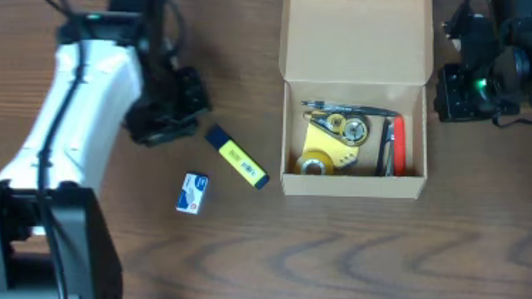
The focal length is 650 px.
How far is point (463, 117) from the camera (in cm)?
75.3
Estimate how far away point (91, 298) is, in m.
0.47
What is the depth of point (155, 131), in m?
0.77
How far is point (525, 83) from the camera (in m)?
0.62
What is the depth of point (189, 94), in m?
0.78
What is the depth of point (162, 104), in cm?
72.9
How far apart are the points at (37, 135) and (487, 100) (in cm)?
46.3
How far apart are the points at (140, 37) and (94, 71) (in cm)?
6.7
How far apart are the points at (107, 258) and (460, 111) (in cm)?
42.8
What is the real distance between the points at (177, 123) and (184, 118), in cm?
1.0
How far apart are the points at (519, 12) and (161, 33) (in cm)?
38.0
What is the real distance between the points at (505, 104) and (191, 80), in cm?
36.8
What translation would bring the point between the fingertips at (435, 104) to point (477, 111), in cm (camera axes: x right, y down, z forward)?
3.3, 1.7, -9.6
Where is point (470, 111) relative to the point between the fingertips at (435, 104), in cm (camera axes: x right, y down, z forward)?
2.4, 1.7, -10.0
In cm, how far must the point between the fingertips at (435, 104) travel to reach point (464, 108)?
10.5
